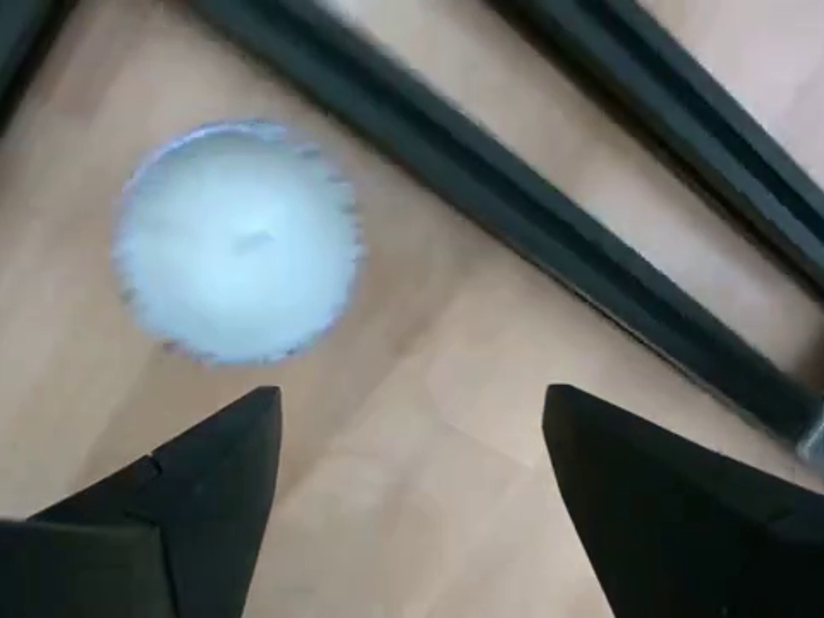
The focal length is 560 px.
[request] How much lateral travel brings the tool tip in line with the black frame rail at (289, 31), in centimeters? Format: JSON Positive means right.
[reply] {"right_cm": -2.9}
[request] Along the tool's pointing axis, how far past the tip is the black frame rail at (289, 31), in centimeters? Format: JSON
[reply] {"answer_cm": 6.8}
